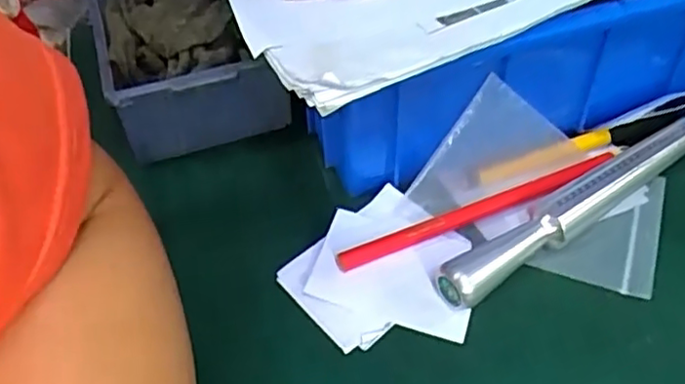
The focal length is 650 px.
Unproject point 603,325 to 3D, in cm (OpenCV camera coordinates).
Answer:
(11.5, 5.9, 28.5)

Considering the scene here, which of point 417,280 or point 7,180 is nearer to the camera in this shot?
point 7,180

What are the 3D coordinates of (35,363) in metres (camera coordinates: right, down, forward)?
(-0.095, 0.053, 0.201)

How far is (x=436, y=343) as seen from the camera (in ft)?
0.923

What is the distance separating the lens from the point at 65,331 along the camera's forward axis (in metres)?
0.207

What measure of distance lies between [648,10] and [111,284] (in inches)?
10.42

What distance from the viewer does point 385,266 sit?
301 mm

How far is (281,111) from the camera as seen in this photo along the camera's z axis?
1.175 ft

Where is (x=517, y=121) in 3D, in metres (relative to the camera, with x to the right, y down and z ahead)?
(0.087, -0.035, 0.323)

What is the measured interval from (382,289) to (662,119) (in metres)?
0.180

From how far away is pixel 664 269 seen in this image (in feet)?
0.988

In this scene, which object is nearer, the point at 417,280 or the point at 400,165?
the point at 417,280

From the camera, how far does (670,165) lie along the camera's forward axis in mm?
337

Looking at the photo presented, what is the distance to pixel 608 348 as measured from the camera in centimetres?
27.7

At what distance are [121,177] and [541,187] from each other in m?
0.198

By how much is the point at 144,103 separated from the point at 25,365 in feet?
0.519

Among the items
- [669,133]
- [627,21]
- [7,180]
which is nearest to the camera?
[7,180]

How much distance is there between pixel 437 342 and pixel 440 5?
0.149 metres

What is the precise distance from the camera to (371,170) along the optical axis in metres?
0.336

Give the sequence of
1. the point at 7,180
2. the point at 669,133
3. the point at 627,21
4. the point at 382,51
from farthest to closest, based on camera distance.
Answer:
the point at 669,133
the point at 627,21
the point at 382,51
the point at 7,180

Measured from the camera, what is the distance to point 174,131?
1.127 feet

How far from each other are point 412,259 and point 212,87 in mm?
131

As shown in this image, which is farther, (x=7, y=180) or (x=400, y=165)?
(x=400, y=165)
